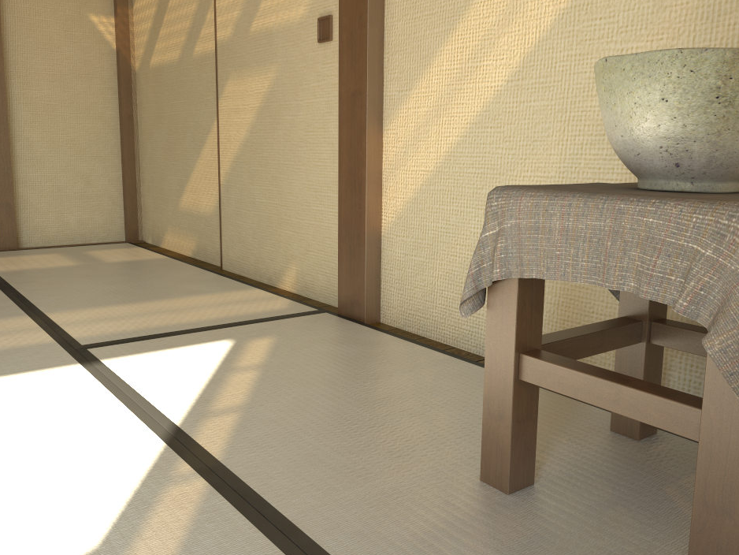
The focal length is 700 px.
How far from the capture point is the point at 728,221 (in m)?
0.94

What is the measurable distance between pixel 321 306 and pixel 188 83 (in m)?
1.86

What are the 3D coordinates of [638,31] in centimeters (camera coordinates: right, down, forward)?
(68, -62, 173)

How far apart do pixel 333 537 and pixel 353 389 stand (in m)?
0.75

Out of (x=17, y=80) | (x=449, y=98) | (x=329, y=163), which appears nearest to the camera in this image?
(x=449, y=98)

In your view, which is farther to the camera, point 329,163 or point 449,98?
point 329,163

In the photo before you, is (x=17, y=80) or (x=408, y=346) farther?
(x=17, y=80)

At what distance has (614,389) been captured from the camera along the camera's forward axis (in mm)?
1148

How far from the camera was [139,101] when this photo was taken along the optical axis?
4791 millimetres

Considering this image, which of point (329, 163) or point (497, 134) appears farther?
point (329, 163)

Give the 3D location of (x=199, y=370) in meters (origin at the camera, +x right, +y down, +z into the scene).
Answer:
(-0.51, 0.28, 2.10)

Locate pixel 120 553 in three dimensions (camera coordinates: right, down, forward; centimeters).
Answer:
(-41, 45, 116)

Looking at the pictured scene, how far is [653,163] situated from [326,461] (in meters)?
0.88

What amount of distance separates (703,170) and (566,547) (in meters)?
0.67

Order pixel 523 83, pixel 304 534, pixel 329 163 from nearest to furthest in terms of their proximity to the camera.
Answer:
pixel 304 534 → pixel 523 83 → pixel 329 163

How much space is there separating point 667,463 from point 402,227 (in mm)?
1326

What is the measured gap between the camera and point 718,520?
39.9 inches

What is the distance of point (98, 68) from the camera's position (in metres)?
4.72

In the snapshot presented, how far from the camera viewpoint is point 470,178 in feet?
7.43

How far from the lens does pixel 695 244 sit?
984mm

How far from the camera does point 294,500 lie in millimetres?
1329

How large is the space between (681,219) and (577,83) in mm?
1011

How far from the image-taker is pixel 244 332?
8.32 ft
